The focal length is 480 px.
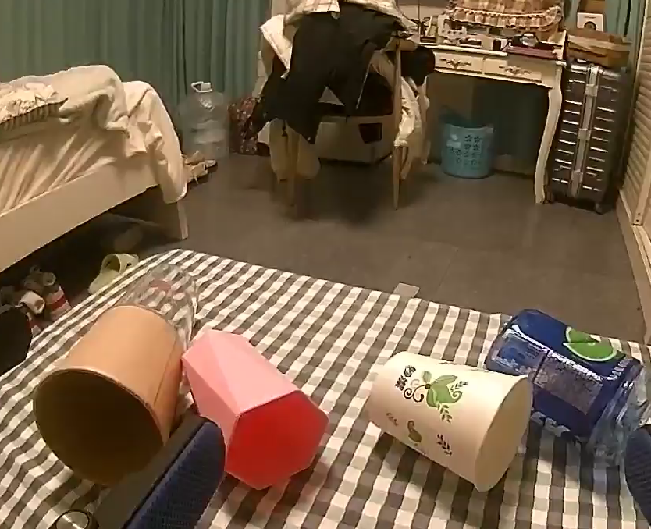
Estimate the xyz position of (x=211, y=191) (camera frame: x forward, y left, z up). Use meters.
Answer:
(2.317, 0.568, 0.356)

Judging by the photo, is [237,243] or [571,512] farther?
[237,243]

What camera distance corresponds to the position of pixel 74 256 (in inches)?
65.77

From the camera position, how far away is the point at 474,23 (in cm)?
215.0

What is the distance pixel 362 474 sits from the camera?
0.269m

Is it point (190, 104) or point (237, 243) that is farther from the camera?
point (190, 104)

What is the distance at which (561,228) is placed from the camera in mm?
1901

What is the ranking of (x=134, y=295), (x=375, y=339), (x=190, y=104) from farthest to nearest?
(x=190, y=104) → (x=375, y=339) → (x=134, y=295)

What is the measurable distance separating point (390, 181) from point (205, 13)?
6.842ft

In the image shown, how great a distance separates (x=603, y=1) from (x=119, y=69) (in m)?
3.135

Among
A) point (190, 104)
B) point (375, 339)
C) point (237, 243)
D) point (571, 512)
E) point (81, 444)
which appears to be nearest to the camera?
point (571, 512)

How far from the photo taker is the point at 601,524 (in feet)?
0.705

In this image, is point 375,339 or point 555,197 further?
point 555,197

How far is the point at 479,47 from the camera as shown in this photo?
2.044 meters

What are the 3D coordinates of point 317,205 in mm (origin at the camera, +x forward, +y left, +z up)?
(2111, 39, 257)

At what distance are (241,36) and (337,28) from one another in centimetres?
191.0

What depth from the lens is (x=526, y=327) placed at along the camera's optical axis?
0.291 meters

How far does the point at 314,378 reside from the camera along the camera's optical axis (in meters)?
0.350

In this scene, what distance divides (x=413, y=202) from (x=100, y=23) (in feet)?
8.235

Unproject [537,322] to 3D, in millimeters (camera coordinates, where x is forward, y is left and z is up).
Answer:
(293, -138, -38)

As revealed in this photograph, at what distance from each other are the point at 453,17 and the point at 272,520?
251.2cm

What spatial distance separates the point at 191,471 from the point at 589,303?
1.548 metres

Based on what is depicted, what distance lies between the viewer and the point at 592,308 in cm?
135.1
